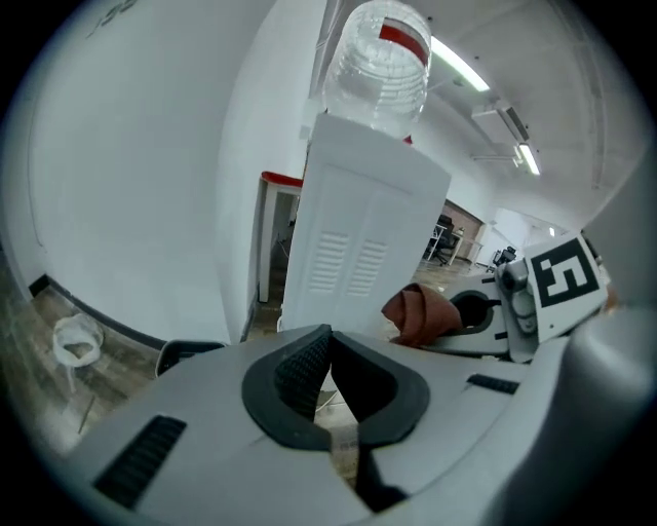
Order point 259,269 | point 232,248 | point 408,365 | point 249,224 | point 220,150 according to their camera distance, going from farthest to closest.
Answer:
point 259,269
point 249,224
point 232,248
point 220,150
point 408,365

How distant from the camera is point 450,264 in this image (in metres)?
2.66

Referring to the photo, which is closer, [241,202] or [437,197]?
[437,197]

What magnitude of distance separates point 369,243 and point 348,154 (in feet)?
0.50

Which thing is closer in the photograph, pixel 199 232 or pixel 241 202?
pixel 199 232

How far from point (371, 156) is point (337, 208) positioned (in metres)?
0.09

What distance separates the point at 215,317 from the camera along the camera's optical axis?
401 millimetres

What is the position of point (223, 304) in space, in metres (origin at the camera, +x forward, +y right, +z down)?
(0.389, -0.298, 0.137)

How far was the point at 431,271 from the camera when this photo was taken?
2078mm

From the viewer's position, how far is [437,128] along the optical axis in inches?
81.75

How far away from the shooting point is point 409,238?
277 millimetres

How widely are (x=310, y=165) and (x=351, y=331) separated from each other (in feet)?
1.24

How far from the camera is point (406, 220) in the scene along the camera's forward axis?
0.851ft

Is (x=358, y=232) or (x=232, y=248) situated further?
(x=232, y=248)

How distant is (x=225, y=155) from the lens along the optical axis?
26.1cm

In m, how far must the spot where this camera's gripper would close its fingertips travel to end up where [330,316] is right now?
0.24

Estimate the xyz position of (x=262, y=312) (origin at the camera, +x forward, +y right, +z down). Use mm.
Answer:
(821, -369, 317)

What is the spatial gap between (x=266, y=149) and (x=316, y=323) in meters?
0.68

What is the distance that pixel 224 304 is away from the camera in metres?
0.40

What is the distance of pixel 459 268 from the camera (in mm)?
2595

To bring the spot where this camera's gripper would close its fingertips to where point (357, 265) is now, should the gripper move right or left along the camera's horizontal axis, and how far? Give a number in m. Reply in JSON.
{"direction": "right", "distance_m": 0.050}

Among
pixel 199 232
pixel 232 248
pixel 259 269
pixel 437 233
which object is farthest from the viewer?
pixel 437 233

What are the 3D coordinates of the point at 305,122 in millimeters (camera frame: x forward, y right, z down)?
(1824, -311, -1947)

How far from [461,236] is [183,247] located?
3930 millimetres

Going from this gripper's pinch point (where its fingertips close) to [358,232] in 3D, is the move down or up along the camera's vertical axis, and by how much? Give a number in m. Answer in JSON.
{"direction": "up", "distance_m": 0.095}

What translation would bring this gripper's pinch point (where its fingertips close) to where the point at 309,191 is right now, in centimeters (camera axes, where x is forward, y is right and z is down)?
(10.9, -3.4, -15.0)

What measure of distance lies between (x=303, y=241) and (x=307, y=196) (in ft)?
0.24
